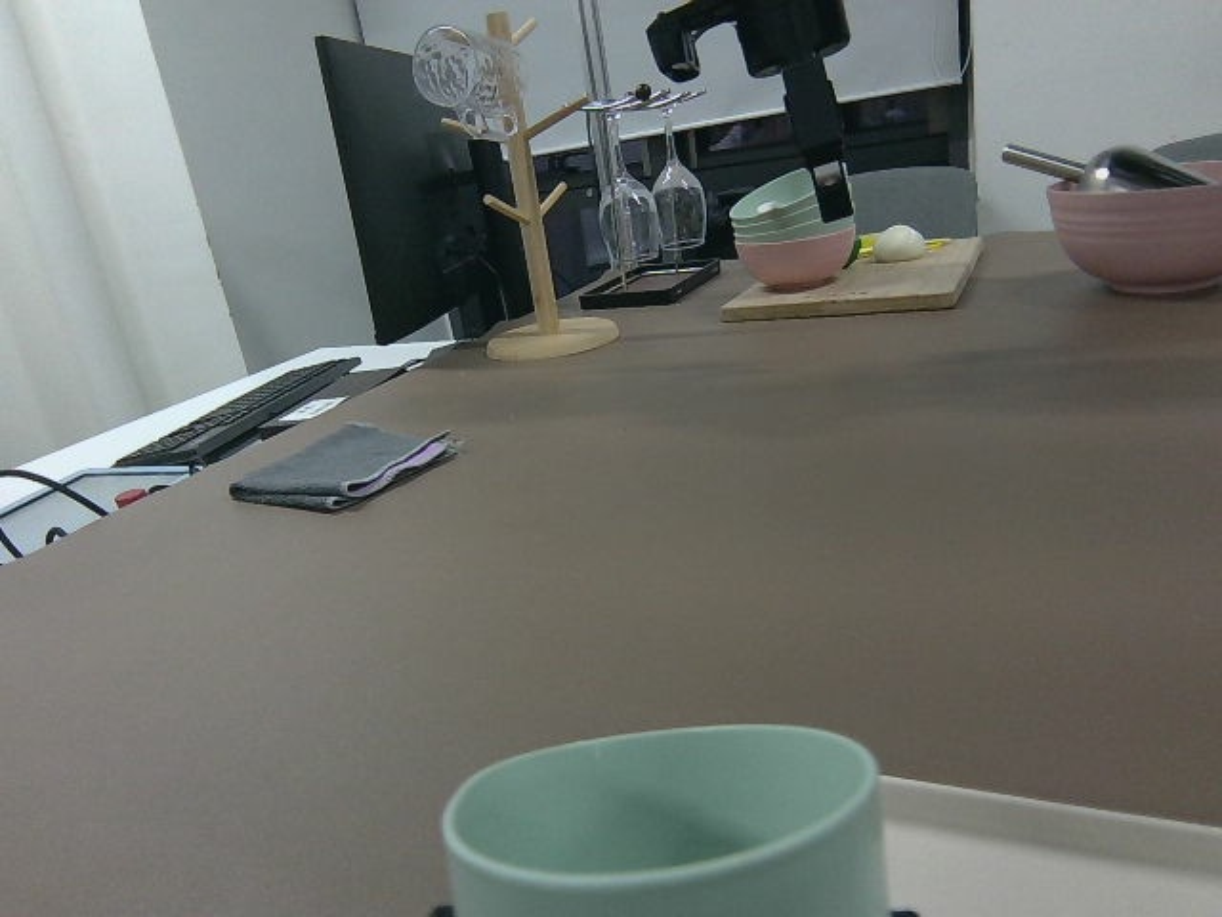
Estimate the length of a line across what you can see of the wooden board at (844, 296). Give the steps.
Physical size ≈ 25.5 cm
Edge pixels: (738, 320), (973, 268)
Apparent size = √((973 - 738)² + (320 - 268)²) = 241 px
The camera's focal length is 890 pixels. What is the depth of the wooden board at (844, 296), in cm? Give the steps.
Depth = focal length · physical size / apparent size = 890 · 25.5 / 241 = 94.2 cm
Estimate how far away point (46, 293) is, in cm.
232.4
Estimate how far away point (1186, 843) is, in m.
0.23
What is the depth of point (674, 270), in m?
1.29
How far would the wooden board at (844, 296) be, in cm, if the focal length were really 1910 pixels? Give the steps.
Depth = focal length · physical size / apparent size = 1910 · 25.5 / 241 = 202.1 cm
